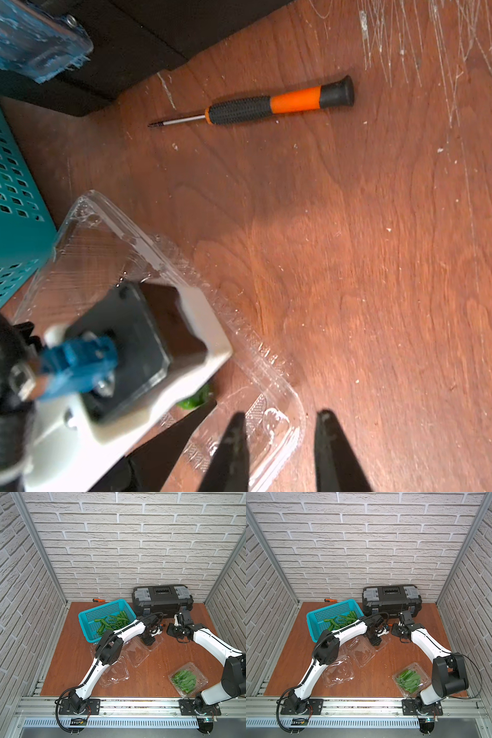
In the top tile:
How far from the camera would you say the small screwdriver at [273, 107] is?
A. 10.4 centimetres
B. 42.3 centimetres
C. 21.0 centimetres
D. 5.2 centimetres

C

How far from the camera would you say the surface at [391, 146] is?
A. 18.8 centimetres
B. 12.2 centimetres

A

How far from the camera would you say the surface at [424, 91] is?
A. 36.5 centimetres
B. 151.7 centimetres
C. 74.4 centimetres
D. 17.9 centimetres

D

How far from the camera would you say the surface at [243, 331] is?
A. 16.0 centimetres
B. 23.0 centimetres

B

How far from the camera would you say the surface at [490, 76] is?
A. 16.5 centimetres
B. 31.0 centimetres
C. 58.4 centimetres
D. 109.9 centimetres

A

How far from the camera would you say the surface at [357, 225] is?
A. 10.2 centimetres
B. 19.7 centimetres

B

